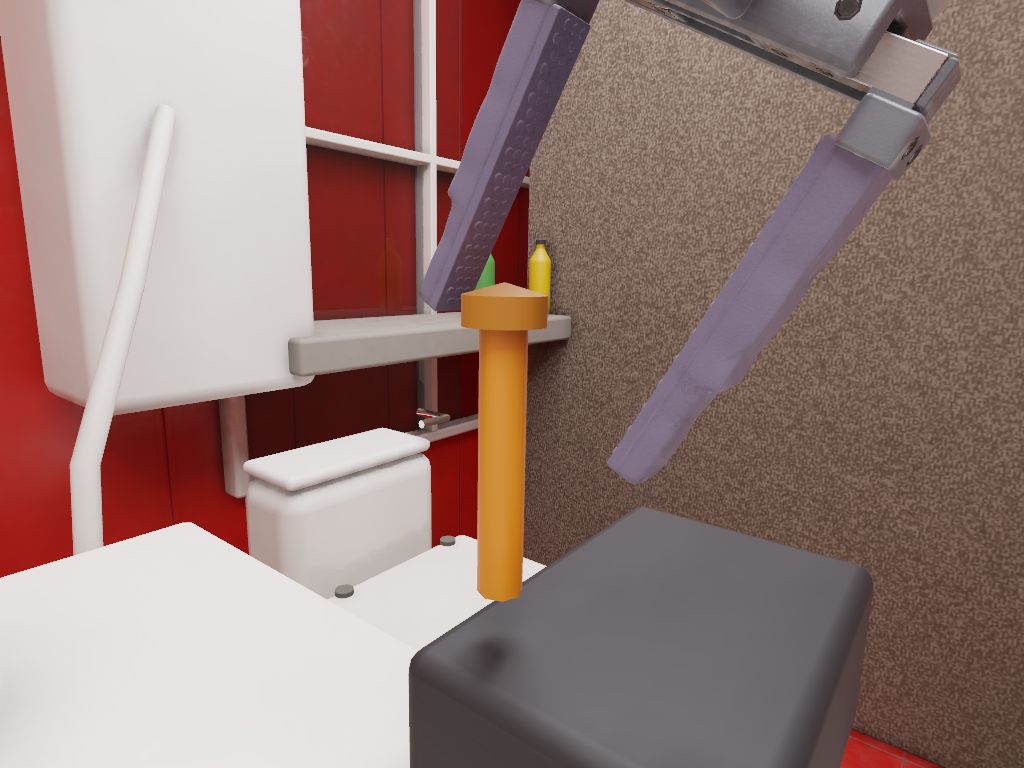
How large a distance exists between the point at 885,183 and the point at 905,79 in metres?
0.023

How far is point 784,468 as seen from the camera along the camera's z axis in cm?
146.1

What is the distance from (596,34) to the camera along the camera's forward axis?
5.272 feet

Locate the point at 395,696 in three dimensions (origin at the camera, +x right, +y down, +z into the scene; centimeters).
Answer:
(-5.8, 15.4, 29.6)

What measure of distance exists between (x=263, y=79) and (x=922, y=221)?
50.76 inches

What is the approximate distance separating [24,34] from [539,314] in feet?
3.496

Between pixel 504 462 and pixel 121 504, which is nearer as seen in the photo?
pixel 504 462

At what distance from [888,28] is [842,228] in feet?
0.136

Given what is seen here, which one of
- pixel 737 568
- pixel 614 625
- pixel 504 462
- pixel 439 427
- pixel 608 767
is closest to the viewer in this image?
pixel 608 767

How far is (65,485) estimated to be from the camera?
1.115 metres

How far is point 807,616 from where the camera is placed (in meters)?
0.229

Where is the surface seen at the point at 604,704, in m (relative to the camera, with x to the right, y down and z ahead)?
(0.028, 0.096, 0.180)

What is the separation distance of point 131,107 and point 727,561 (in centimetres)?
98.7

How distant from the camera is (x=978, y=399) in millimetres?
1211

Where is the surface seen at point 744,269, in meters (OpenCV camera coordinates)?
(0.056, -0.028, 0.144)

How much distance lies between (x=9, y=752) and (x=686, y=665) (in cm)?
28.8

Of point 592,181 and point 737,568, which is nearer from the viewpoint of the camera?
point 737,568

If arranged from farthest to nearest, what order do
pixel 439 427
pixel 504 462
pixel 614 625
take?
pixel 439 427
pixel 614 625
pixel 504 462

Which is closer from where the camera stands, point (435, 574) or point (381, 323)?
point (435, 574)

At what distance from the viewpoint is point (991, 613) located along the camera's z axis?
4.088ft

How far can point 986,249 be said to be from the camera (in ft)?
3.845

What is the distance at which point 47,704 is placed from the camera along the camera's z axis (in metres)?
0.286

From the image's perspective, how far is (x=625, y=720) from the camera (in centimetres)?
17.4
